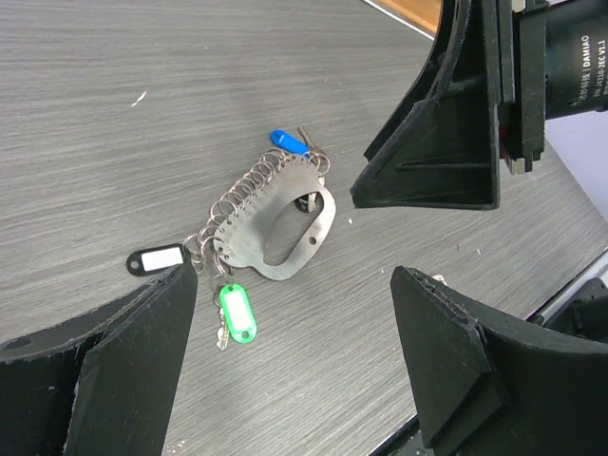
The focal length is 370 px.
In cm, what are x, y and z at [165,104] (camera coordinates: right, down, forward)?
(-13.5, -12.3, 36.1)

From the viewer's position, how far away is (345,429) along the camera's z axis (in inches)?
11.87

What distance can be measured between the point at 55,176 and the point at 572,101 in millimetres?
344

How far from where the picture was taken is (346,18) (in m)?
0.561

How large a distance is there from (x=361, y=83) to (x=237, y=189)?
0.265m

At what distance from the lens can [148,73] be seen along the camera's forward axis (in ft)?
1.205

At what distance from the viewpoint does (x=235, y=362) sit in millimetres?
288

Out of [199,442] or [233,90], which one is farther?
[233,90]

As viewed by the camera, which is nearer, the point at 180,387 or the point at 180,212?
the point at 180,387

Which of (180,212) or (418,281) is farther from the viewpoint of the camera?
(180,212)

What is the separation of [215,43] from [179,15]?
0.049m

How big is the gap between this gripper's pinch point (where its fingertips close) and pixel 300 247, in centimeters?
20.7

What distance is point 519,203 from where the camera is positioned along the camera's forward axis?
1.807 feet

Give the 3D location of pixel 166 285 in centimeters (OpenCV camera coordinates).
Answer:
(-4.3, 1.7, 11.6)

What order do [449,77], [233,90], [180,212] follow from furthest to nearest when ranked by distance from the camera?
[233,90] → [180,212] → [449,77]

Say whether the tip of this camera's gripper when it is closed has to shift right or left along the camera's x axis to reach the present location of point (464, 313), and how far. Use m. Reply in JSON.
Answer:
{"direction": "right", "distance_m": 0.043}

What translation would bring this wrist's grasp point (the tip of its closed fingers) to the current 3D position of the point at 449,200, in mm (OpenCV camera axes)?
(81, -34, 50)

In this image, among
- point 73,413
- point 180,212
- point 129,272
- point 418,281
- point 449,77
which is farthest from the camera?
point 180,212

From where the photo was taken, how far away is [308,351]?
1.038 ft

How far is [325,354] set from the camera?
0.321 meters

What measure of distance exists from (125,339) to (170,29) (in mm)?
413

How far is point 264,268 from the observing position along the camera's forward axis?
1.084 ft

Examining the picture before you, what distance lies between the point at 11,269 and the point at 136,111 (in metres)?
0.170

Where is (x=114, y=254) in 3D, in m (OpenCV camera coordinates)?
(-0.146, 0.018, 0.284)

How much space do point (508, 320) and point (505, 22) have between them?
0.121 m

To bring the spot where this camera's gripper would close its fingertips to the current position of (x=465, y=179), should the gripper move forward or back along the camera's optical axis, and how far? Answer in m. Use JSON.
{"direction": "forward", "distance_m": 0.041}

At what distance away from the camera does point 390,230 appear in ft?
1.364
